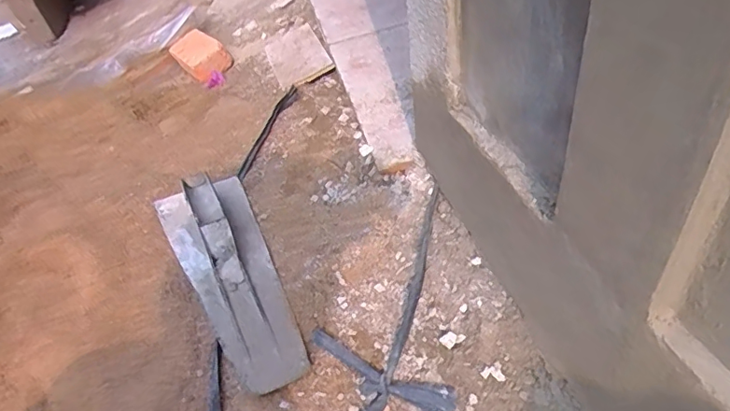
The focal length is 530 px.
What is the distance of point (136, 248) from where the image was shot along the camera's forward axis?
57.9 centimetres

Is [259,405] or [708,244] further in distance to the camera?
[259,405]

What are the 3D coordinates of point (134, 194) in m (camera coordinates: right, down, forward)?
(-0.282, -0.013, 0.645)

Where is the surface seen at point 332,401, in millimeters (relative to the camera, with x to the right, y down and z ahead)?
(-29, 176, 473)

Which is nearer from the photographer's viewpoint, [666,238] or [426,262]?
[666,238]

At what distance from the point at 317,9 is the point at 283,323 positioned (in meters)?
0.68

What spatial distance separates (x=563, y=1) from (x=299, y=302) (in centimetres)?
36.2

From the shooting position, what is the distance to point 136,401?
0.48m

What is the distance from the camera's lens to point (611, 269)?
328mm

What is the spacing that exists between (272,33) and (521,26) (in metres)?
0.77

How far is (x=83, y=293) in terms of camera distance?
55.0cm

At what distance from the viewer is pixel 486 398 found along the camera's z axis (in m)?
0.45

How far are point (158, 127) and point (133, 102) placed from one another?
9.0cm

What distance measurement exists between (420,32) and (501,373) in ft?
1.05

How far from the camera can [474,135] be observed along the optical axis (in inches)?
18.24

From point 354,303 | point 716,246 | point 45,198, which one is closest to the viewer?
point 716,246

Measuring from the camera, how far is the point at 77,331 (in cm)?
52.8

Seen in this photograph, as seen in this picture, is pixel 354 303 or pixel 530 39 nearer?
pixel 530 39

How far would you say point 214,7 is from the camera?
44.53 inches

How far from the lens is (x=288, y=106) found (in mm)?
798

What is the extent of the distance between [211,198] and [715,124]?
1.560ft

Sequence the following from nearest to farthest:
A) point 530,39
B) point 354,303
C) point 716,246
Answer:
point 716,246 < point 530,39 < point 354,303

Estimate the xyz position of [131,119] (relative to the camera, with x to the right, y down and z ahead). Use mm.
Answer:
(-359, -133, 811)
